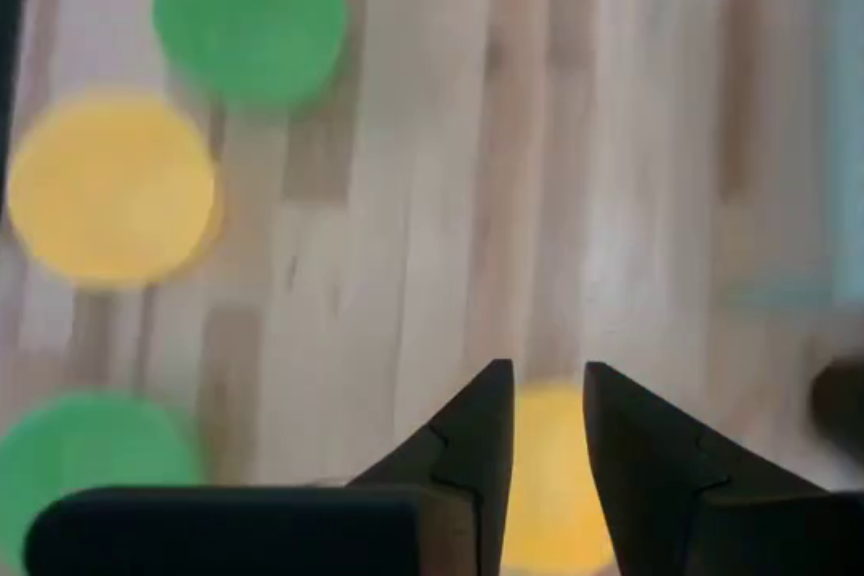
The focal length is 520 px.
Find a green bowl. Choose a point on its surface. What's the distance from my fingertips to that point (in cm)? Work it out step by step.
Where the fingertips would meet: at (551, 382), depth ≈ 10.9 cm
Green bowl: at (256, 47), depth ≈ 36.2 cm
Forward = object depth − fingertip depth = 36.2 − 10.9 = 25.3 cm
Right of the fingertips ≈ -18.1 cm
Down from the fingertips ≈ -19.1 cm
Distance = √(forward² + right² + down²) = √(25.3² + (-18.1)² + (-19.1)²) = 36.5 cm
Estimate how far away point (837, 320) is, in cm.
38.6
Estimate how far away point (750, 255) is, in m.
0.383
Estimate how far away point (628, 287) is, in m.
0.375
